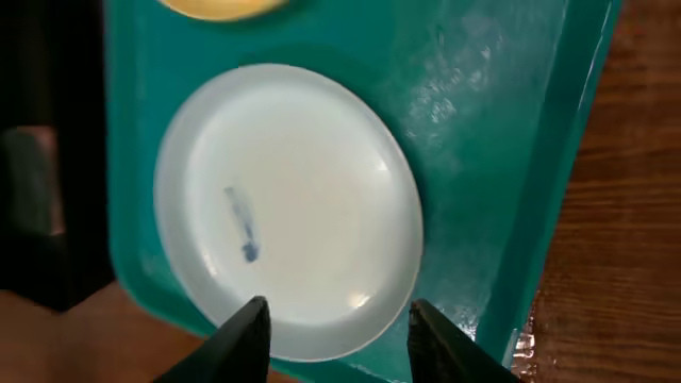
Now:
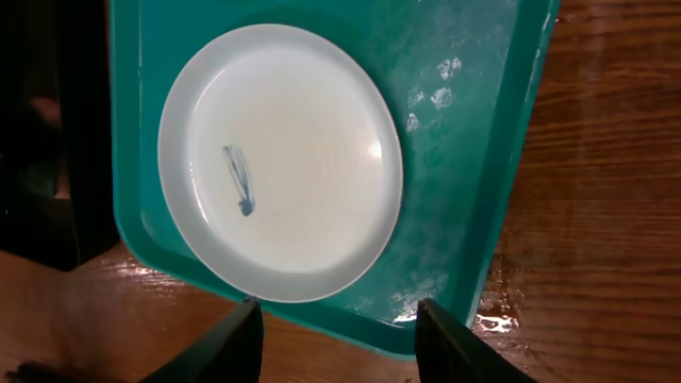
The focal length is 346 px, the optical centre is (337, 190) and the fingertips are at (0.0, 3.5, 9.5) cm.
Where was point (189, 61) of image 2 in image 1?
[186, 97]
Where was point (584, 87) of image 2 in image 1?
[632, 143]
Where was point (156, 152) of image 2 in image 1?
[154, 192]
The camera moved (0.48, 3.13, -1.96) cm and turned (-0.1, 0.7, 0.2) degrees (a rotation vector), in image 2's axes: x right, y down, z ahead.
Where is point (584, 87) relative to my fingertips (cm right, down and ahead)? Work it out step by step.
Same point in image 1: (632, 143)
Lens distortion: small
With the camera's turn undone = (632, 143) rotated by (0.1, -0.7, -0.2) degrees = (625, 142)
Disparity in y = 142 - 87 = 55 px
Pixels from centre = 142 - 190 = -48 px
Depth = (focal length · move down - pixels from centre · move ahead) / disparity = (346 · 3.13 - (-48) · (-1.96)) / 55 = (1082.98 - 94.08) / 55 = 988.9 / 55 = 18.0 cm
Right of the camera ≈ 13.1 cm
Down from the camera ≈ -5.4 cm
From the fingertips = (right, down, depth) - fingertips = (13.1, -5.4, 18.0) - (0.0, 3.5, 9.5) = (13.1, -8.9, 8.5) cm
Between the fingers? no
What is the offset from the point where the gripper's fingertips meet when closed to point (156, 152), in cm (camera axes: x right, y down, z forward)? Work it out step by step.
Same point in image 1: (154, 192)
Lens distortion: small
With the camera's turn undone = (154, 192) rotated by (0.1, -0.7, -0.2) degrees = (149, 192)
Disparity in y = 192 - 152 = 40 px
Pixels from centre = 192 - 190 = 2 px
Depth = (focal length · move down - pixels from centre · move ahead) / disparity = (346 · 3.13 - 2 · (-1.96)) / 40 = (1082.98 - (-3.92)) / 40 = 1086.9 / 40 = 27.2 cm
Right of the camera = (x - centre x) · depth / focal length = (156 - 337) · 27.2 / 346 = -14.2 cm
Down from the camera = (y - centre y) · depth / focal length = (152 - 190) · 27.2 / 346 = -3.0 cm
From the fingertips = (right, down, depth) - fingertips = (-14.2, -3.0, 27.2) - (0.0, 3.5, 9.5) = (-14.2, -6.5, 17.7) cm
Between the fingers? no
